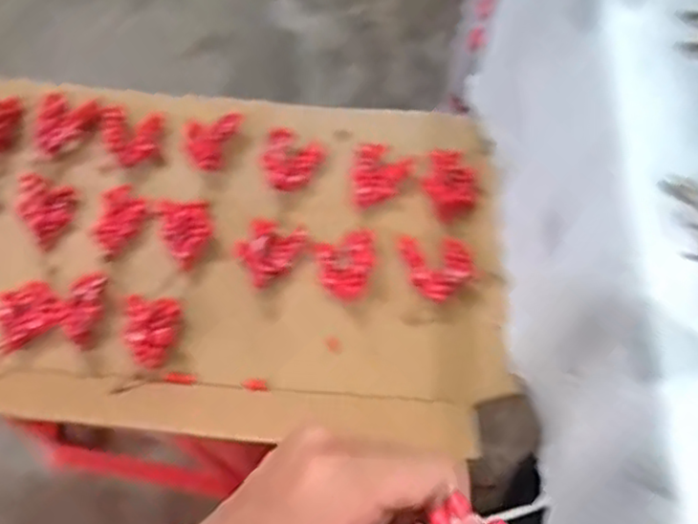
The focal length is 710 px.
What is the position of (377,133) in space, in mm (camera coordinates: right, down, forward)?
(27, -122, 670)

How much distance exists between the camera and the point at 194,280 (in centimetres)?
60.3

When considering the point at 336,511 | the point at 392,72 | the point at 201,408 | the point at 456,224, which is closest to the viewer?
the point at 336,511

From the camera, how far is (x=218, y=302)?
23.52 inches

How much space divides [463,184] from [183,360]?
29.4 centimetres

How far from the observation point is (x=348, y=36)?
1369mm

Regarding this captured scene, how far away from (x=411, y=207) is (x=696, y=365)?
0.350m

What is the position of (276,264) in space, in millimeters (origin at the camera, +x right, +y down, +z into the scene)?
(-62, 2, 608)

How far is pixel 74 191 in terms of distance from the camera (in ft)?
2.081

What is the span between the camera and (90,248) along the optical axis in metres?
0.617

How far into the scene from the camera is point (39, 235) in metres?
0.621

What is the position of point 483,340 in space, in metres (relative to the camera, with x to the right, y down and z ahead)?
(0.114, 0.067, 0.596)

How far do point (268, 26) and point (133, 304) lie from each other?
93.2 cm

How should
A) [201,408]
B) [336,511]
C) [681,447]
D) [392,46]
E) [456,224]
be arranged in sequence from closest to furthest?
[336,511] < [681,447] < [201,408] < [456,224] < [392,46]

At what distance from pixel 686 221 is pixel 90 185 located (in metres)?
0.502

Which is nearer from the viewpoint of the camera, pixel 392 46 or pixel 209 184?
pixel 209 184

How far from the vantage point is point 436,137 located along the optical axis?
2.195 ft

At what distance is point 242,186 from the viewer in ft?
2.140

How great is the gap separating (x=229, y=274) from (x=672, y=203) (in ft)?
1.223

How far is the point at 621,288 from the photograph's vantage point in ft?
1.177

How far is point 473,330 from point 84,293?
1.076 feet

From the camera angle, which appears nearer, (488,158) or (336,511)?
(336,511)

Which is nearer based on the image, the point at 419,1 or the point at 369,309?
the point at 369,309
